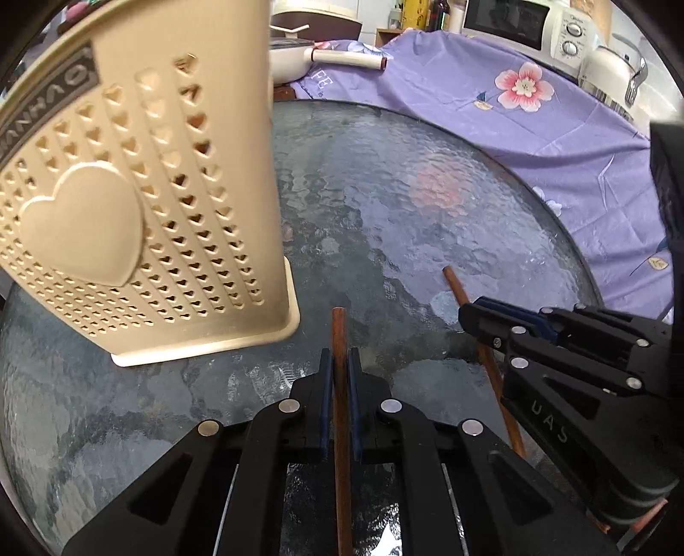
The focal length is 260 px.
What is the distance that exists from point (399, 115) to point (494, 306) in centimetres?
40.1

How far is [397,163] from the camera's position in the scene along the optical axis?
26.2cm

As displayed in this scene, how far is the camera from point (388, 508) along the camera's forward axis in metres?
0.09

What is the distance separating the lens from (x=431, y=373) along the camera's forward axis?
0.13 m

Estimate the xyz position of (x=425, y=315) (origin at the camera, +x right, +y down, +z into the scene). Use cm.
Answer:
(5.1, 1.7, 15.4)

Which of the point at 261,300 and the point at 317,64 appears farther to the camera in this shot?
the point at 317,64

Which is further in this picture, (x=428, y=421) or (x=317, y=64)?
(x=317, y=64)

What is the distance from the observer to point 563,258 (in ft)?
0.65

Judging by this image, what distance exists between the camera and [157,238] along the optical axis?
0.209 feet

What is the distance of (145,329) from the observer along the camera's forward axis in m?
0.10

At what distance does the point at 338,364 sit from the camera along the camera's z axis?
0.12m

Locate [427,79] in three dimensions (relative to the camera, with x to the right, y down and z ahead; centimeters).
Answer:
(22.0, -53.2, 48.5)

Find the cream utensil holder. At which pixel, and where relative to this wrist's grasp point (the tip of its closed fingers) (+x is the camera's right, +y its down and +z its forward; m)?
(141, 205), offset (-0.053, -0.056, -0.078)

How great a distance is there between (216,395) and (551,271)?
27.9 centimetres

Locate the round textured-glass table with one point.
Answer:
(406,205)

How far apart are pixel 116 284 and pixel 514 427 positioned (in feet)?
0.62

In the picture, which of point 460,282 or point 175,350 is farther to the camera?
point 460,282

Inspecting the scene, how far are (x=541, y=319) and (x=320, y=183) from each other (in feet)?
0.68

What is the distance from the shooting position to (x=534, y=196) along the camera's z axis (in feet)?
0.85
